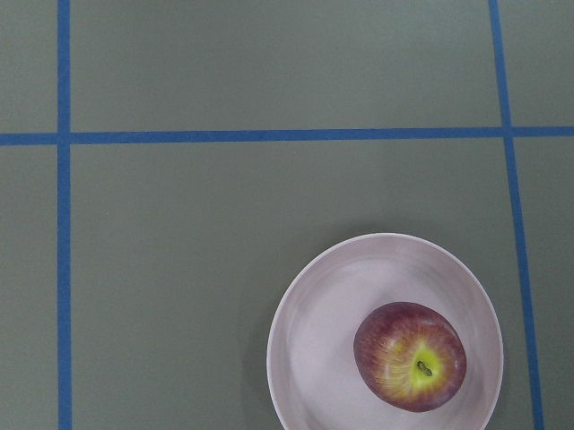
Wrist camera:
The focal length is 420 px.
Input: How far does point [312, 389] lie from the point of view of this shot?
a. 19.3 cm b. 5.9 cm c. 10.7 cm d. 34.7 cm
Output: d
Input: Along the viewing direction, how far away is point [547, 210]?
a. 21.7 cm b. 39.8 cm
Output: b
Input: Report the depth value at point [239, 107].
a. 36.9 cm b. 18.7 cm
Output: a
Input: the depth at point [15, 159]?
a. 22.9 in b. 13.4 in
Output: b
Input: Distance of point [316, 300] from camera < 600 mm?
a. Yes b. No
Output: a
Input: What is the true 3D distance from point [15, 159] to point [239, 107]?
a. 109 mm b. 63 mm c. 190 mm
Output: c
